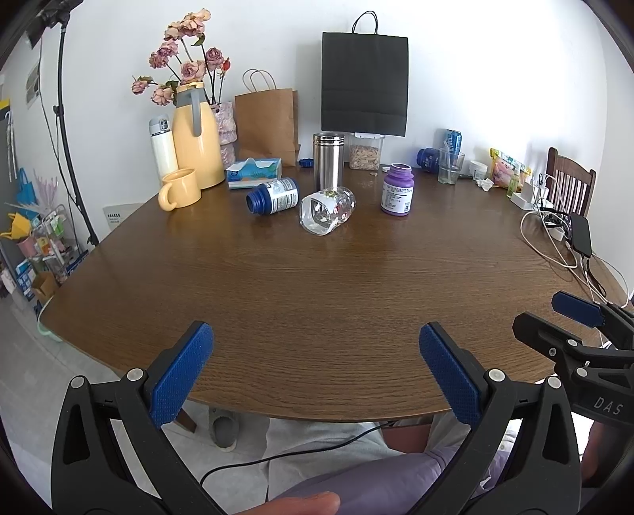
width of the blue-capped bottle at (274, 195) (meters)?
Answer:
roughly 0.063m
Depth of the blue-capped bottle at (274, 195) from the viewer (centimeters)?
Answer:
roughly 45.6cm
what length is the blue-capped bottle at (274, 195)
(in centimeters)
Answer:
roughly 10.7cm
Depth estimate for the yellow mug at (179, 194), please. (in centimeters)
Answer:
roughly 52.6cm
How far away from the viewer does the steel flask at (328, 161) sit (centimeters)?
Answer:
roughly 46.3cm
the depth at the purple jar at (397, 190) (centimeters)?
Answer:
roughly 45.2cm
